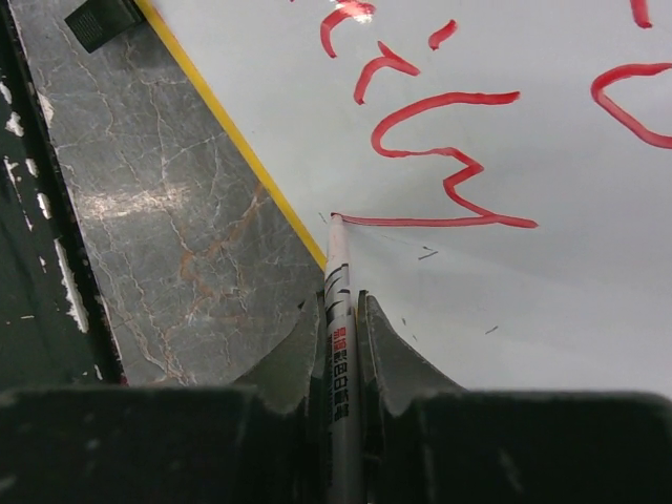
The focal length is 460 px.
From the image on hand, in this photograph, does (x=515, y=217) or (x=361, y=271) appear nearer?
(x=515, y=217)

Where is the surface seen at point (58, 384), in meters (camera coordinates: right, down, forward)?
(-0.135, 0.065, 0.224)

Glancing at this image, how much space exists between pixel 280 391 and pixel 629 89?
0.383 feet

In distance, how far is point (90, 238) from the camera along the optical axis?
8.14 inches

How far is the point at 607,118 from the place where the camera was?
0.401ft

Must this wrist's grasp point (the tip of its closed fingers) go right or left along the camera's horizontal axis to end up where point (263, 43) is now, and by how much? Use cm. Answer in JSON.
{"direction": "left", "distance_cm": 2.8}

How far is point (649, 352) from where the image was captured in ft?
0.522

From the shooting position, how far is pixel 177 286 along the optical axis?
222 mm

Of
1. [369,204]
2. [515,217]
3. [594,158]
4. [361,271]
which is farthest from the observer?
[361,271]

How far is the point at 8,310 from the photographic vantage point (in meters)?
0.208

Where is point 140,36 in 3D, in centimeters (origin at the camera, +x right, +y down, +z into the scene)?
(-7.9, -8.8, 18.6)

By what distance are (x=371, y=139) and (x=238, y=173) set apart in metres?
0.079

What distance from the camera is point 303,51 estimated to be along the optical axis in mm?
149

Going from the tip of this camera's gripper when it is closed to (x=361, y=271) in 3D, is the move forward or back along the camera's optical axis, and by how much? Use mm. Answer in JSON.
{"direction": "forward", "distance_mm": 45}

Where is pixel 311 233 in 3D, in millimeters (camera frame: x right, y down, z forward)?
(-11, -8, 200)

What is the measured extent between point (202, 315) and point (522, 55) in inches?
7.14

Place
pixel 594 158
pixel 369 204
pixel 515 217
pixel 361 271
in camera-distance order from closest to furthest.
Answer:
pixel 594 158, pixel 515 217, pixel 369 204, pixel 361 271

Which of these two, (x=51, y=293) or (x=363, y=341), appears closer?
(x=363, y=341)

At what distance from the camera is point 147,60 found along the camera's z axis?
0.190 m

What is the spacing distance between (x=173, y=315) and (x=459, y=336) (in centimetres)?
13.7

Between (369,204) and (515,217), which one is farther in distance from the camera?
(369,204)

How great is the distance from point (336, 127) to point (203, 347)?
0.137 meters

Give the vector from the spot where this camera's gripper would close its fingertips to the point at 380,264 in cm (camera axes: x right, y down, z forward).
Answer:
(1.5, -1.2, 3.9)

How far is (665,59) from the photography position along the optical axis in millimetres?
109

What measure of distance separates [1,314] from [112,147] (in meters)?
0.092

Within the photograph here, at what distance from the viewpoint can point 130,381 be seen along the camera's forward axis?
232mm

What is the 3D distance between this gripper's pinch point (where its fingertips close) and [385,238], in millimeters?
41
